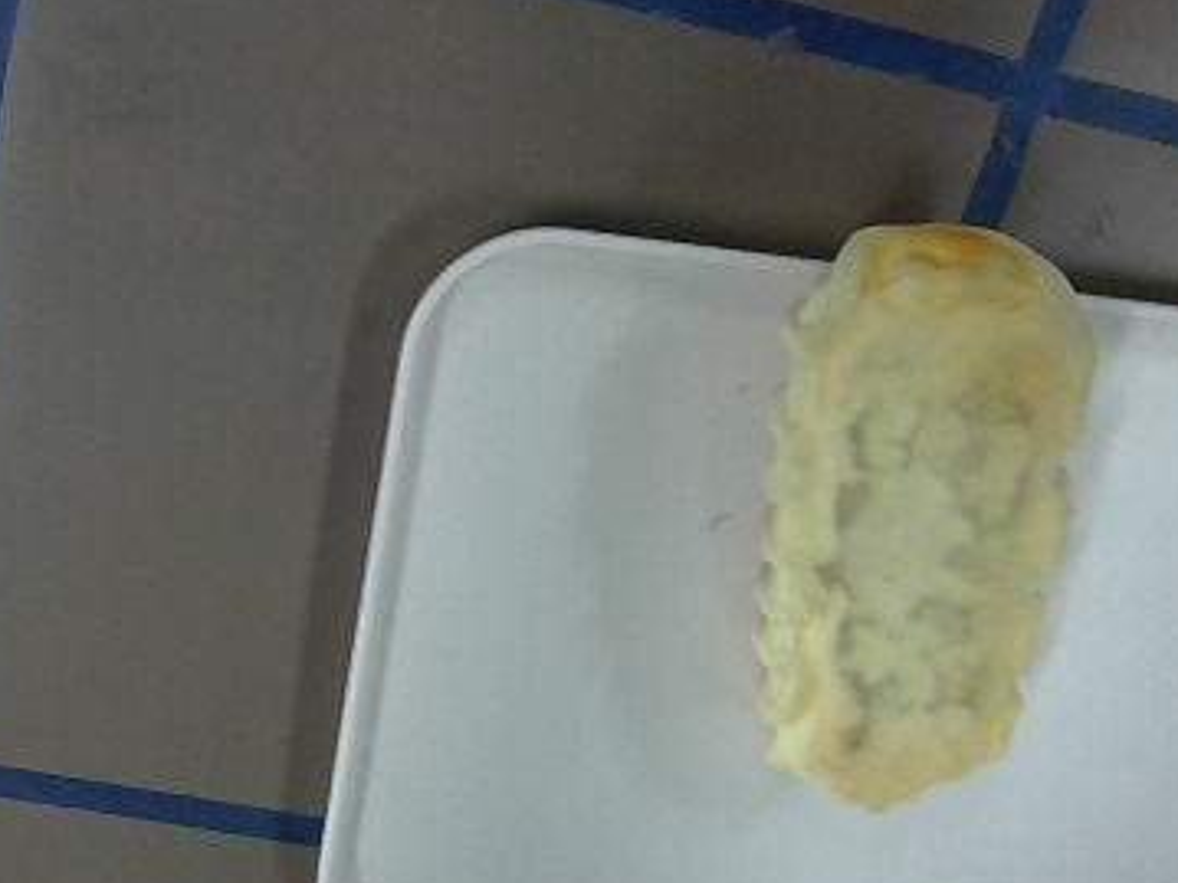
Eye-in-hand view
Width of the bread please. No need to be exact.
Answer:
~7cm.
Looking at this photo, what's the depth of the bread? No need to be exact.
Answer:
~32cm.
